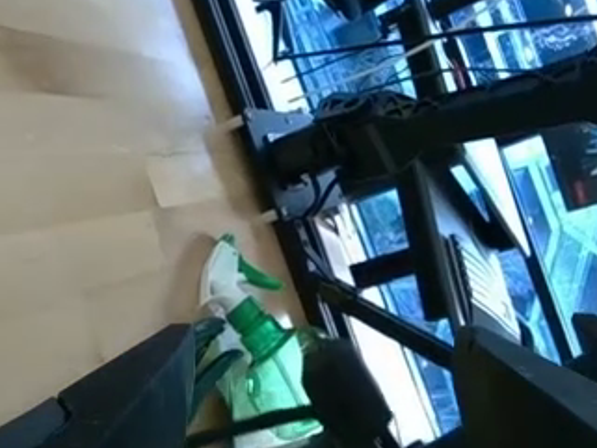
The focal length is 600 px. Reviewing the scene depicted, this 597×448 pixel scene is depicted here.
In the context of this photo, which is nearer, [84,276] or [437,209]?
[84,276]

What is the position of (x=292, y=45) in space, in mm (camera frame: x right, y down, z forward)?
(-36, -932, 3186)

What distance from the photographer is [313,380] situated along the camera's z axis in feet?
0.873

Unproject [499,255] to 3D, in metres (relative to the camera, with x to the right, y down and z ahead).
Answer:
(0.503, 0.081, 1.544)

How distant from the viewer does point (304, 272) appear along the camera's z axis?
2.167ft

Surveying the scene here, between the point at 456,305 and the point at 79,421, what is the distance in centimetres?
102.3

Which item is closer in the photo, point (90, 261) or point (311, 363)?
point (311, 363)

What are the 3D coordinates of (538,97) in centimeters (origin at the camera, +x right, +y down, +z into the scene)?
(19.4, -10.2, 50.2)

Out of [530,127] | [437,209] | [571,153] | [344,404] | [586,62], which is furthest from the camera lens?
[571,153]

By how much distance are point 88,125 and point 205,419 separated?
236mm

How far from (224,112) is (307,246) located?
0.171m

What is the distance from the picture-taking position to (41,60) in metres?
0.420

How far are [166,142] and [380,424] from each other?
348 millimetres

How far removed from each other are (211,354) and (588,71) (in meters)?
0.359

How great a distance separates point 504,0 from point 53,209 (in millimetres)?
1188

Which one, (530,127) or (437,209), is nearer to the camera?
(530,127)

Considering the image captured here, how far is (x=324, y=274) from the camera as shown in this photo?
2.153ft

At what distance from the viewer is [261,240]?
62.7 cm

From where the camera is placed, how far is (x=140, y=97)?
0.515 metres

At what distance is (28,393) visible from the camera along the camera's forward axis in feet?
1.055

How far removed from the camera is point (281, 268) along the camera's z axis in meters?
0.651

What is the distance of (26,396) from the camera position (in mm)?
321

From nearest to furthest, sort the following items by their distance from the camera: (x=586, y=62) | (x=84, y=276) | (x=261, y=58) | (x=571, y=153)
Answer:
(x=84, y=276) → (x=586, y=62) → (x=261, y=58) → (x=571, y=153)
